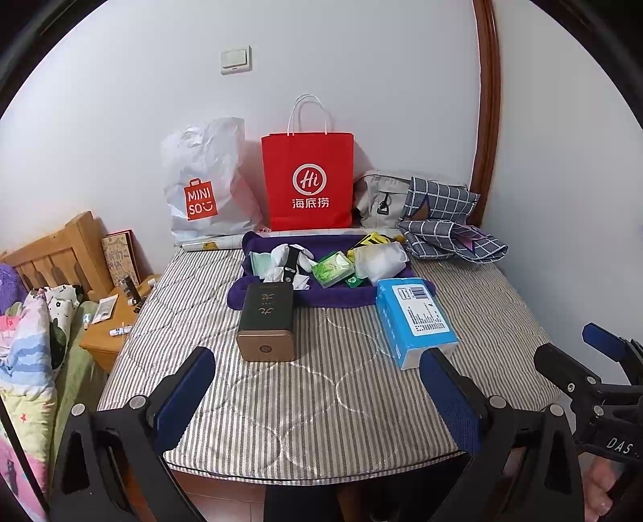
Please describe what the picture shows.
The picture shows a surface covered with striped fabric, holding shopping bags, boxes and a purple cloth with small items on it, with a bed and a wooden nightstand to the left and black gripper parts in the foreground.
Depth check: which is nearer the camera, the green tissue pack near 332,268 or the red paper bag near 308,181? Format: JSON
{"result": "green tissue pack"}
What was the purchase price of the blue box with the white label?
The photo cannot tell.
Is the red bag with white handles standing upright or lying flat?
It is standing upright.
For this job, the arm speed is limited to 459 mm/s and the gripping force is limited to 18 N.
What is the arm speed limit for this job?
The arm speed limit is 459 mm/s.
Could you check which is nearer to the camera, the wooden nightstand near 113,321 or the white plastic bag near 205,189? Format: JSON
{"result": "white plastic bag"}
